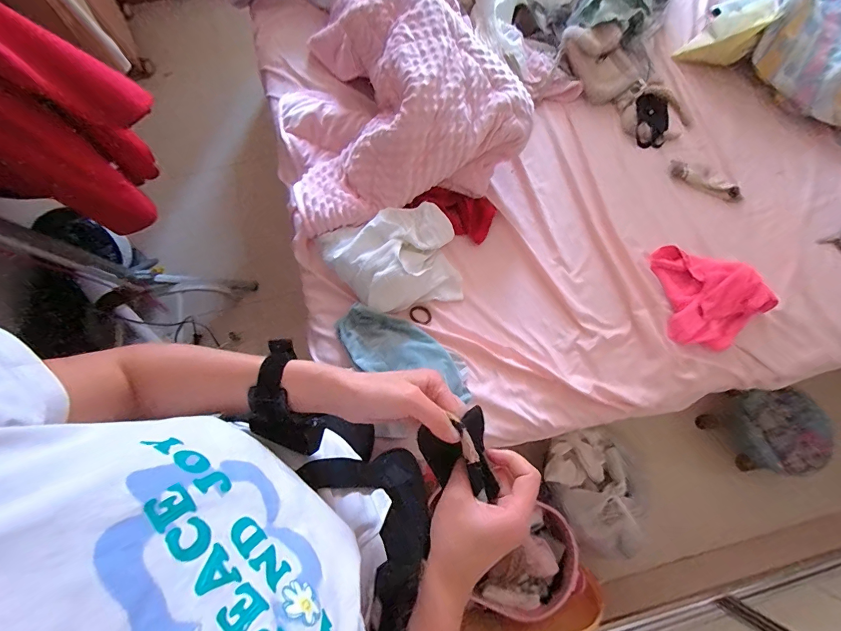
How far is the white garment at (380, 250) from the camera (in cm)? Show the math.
Opposite edges: (322, 257), (454, 231)
Actual size ≈ 26.4 cm
Size in the image = sqrt((454 - 322)^2 + (257 - 231)^2) = 135 px
Focal length ≈ 380 px
Distance = focal length * actual size / size in the image = 380 * 26.4 / 135 = 74.3 cm
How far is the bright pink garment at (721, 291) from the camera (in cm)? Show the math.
Opposite edges: (667, 299), (778, 299)
Actual size ≈ 23.2 cm
Size in the image = 778 - 667 = 111 px
Distance = focal length * actual size / size in the image = 380 * 23.2 / 111 = 79.4 cm
